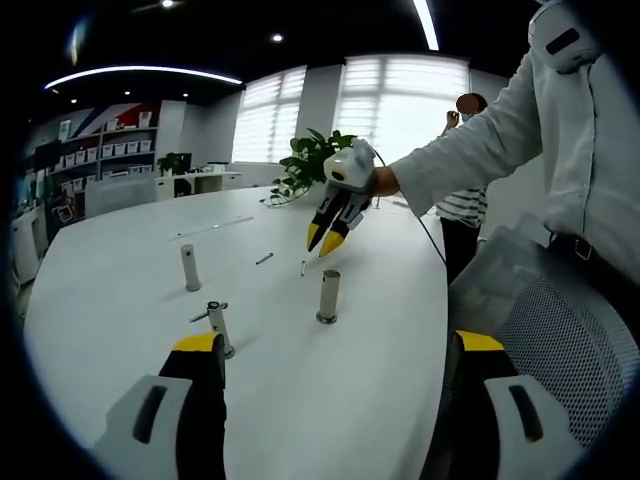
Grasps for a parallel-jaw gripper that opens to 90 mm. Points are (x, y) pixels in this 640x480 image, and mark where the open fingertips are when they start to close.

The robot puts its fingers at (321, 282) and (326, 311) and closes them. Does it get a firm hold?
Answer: Yes

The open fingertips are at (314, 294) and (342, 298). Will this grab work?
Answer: Yes

